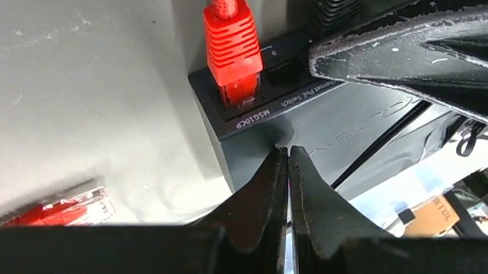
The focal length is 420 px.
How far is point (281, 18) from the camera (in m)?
0.131
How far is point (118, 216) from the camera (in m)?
0.192
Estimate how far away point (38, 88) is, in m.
0.104
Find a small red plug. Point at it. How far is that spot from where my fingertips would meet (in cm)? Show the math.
Where the fingertips would meet: pixel (287, 156), depth ~ 14.9 cm
Small red plug: pixel (233, 49), depth ~ 10.5 cm
Ahead = object depth - fingertip depth = 10.5 - 14.9 = -4.4 cm
Right of the fingertips ~ -1.4 cm
Down from the fingertips ~ -3.3 cm
Straight-line distance = sqrt(ahead**2 + right**2 + down**2) = sqrt((-4.4)**2 + (-1.4)**2 + (-3.3)**2) = 5.7 cm
